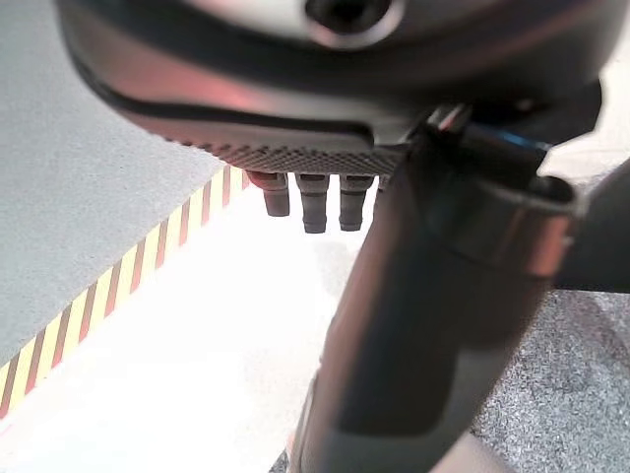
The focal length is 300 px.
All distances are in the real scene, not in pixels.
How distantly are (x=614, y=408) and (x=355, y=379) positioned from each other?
2.090 ft

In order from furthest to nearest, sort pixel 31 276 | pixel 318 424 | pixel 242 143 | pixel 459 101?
1. pixel 31 276
2. pixel 318 424
3. pixel 242 143
4. pixel 459 101

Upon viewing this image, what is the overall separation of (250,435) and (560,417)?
0.49m

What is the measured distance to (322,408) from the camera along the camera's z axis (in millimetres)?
106

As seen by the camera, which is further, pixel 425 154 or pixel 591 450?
pixel 591 450

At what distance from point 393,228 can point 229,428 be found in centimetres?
54.2

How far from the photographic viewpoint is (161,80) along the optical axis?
6.2 cm

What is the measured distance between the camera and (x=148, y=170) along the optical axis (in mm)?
673

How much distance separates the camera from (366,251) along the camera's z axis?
0.07 meters

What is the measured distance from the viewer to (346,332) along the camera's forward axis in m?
0.09

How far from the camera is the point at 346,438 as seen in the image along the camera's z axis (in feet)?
0.33

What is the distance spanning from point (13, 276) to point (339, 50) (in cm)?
85.0

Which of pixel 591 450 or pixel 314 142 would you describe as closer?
pixel 314 142

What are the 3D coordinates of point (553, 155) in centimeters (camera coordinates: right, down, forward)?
(47.5, -19.7, 63.9)

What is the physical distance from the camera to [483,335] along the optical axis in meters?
0.06

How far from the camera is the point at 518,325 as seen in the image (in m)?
0.06

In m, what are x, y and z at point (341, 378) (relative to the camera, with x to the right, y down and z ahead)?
(0.004, 0.041, 0.094)

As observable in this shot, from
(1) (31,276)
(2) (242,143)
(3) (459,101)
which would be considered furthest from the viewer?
(1) (31,276)

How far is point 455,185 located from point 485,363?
3.9cm

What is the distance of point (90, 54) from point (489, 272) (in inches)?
3.57

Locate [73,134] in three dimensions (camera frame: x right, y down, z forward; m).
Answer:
(-0.606, -0.268, 0.706)

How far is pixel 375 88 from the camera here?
49 millimetres
